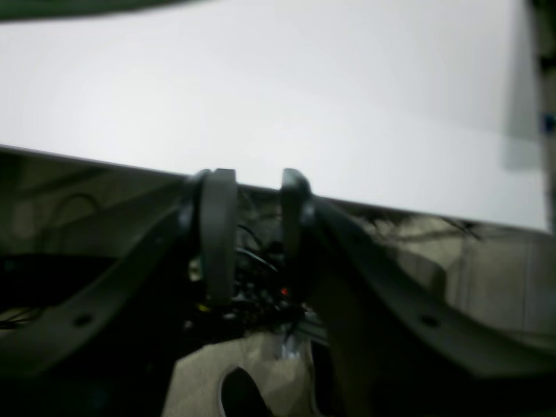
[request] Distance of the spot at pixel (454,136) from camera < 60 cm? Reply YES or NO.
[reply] YES
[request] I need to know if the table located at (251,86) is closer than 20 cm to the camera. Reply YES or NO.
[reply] YES
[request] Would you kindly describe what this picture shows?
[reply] A blurry view past two dark gripper fingers shows a plain white tabletop, with cables and other dark items on the floor beyond its edge.
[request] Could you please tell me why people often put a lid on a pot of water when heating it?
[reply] A lid keeps the heat in, so the water boils sooner.
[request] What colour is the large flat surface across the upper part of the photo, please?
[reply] White
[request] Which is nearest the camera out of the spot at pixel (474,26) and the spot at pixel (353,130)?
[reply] the spot at pixel (353,130)
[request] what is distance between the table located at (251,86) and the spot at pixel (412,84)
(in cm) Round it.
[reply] 14 cm
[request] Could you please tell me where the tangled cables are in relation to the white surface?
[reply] Below the white surface
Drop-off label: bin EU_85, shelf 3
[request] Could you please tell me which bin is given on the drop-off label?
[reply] The label gives bin EU_85.
